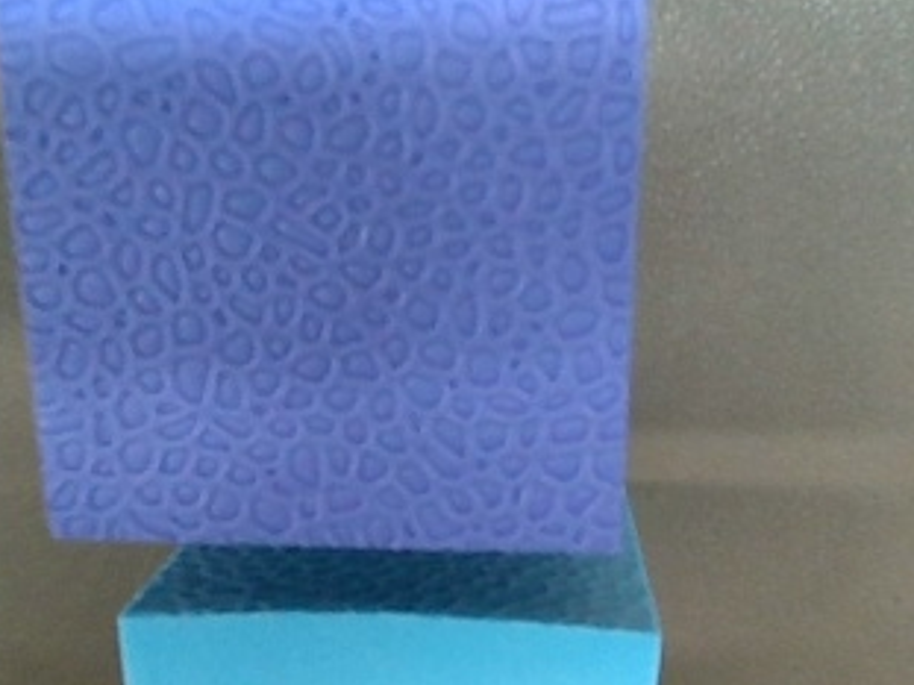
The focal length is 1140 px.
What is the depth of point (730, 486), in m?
0.176
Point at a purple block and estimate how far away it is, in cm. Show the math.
Location: (327, 163)
Edges: (19, 241), (633, 241)
Apparent size = 633 - 19 = 614 px
Physical size ≈ 5.6 cm
Depth = focal length · physical size / apparent size = 1140 · 5.6 / 614 = 10.4 cm
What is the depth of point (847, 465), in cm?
17.3
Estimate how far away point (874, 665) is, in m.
0.184
